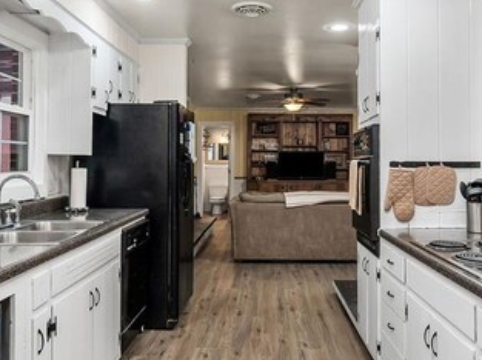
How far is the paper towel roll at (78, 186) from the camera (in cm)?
324.8
